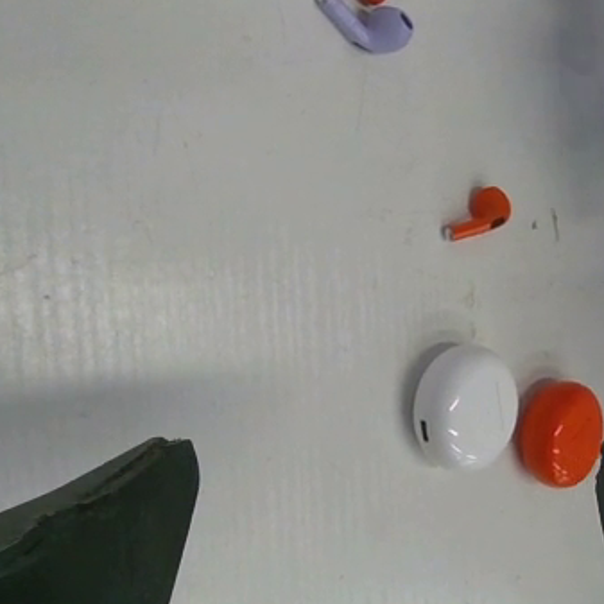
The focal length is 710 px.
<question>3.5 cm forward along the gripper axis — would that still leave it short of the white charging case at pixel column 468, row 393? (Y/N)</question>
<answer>Y</answer>
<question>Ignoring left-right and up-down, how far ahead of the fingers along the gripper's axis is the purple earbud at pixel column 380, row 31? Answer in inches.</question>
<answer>6.0 in.</answer>
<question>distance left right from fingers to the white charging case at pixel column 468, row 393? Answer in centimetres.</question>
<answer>Looks like 2.8 cm right.</answer>
